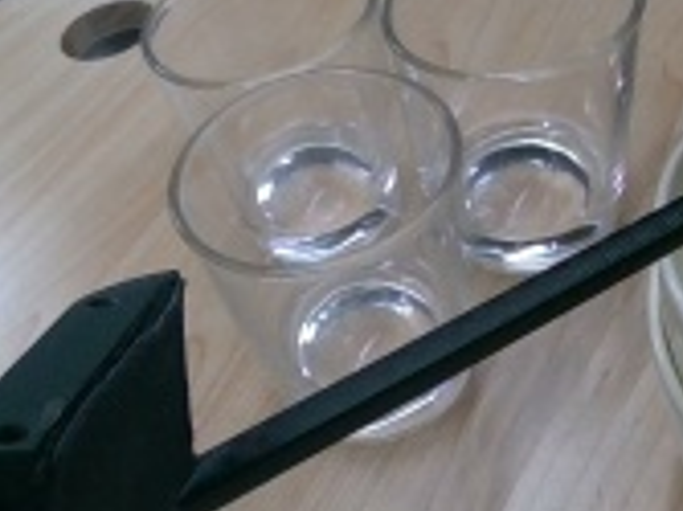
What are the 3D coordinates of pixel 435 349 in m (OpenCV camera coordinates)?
(0.012, 0.012, 0.113)

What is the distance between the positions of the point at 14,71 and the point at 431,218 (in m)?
0.303

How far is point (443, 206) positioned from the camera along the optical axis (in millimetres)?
205

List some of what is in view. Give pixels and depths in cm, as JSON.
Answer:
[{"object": "thin black stick", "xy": [501, 324], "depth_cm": 11.4}]

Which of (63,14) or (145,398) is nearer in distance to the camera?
(145,398)

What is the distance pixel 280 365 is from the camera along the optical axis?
236mm

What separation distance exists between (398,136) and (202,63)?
3.25 inches

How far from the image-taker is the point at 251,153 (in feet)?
0.816

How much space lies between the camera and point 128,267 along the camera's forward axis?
0.330m

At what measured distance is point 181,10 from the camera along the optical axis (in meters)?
0.291

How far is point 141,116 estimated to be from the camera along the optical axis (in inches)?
15.40

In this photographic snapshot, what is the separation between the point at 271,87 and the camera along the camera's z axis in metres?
0.242

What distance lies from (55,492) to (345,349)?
0.156 metres

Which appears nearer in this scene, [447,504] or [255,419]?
[447,504]

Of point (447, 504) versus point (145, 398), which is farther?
point (447, 504)

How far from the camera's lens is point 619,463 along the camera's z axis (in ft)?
0.781

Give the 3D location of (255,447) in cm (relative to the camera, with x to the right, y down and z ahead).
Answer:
(-1.0, 2.3, 10.8)

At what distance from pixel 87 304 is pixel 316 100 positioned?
0.165 meters
